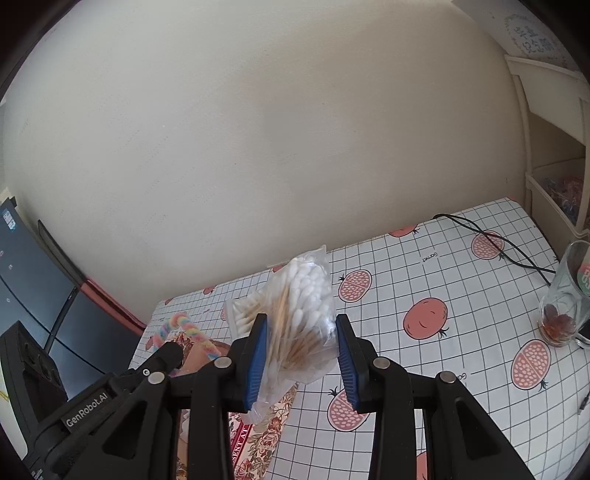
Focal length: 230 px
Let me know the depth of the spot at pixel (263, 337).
about 4.1in
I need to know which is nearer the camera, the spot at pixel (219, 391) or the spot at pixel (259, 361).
the spot at pixel (219, 391)
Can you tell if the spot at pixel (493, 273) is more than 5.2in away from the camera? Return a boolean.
true
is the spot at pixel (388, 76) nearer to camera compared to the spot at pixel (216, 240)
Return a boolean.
true
